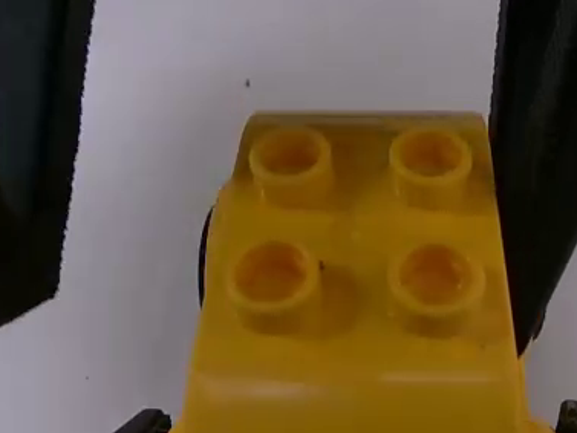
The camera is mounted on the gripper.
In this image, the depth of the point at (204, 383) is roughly 0.062 m.
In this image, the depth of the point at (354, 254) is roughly 0.070 m.
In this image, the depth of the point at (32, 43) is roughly 0.096 m.
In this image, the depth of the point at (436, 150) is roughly 0.075 m.
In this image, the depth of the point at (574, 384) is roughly 0.108 m.
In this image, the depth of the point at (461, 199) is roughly 0.072 m.
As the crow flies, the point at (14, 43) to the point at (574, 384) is 0.113 m.
